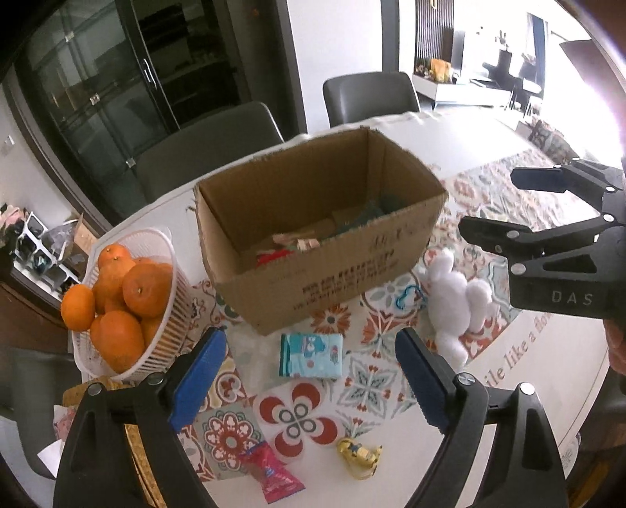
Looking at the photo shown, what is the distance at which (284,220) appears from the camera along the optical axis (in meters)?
0.349

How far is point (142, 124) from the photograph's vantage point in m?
0.929

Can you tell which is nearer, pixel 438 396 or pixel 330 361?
pixel 438 396

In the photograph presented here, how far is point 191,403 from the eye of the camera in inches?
2.80

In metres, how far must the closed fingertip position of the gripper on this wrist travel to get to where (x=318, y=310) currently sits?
0.169

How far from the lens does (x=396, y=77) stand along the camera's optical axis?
580mm

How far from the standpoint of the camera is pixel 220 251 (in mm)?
248

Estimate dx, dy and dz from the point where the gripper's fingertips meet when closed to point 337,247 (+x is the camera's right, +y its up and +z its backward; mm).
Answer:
(22, 49, -62)

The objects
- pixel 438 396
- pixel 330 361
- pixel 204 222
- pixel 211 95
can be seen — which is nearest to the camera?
pixel 438 396

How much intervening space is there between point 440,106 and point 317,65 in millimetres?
1768

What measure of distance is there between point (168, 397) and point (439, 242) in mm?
389

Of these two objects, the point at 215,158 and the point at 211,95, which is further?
the point at 211,95

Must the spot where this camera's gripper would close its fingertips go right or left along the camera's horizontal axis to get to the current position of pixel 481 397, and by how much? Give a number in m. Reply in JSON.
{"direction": "right", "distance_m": 0.058}

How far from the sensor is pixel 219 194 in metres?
0.266

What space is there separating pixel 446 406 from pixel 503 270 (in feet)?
1.208

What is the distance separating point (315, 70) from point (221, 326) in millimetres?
1403

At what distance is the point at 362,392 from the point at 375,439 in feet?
0.209

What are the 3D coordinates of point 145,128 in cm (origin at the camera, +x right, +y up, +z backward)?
(-92.9, 77.7, -95.6)

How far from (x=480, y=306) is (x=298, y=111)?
4.643 feet

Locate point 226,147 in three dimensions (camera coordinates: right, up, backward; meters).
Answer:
(-0.198, 0.282, -0.499)

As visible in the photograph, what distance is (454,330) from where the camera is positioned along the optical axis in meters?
0.236

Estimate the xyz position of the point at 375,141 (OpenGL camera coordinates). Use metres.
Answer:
(0.085, 0.160, -0.272)

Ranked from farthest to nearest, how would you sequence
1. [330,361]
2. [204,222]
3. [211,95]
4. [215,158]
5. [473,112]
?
[211,95], [473,112], [215,158], [330,361], [204,222]

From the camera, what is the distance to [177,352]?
29.2cm

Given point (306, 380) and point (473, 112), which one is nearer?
point (306, 380)

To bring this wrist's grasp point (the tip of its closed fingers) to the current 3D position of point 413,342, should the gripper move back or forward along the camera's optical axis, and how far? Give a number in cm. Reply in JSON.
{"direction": "back", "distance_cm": 3.5}

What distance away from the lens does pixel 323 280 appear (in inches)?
9.09
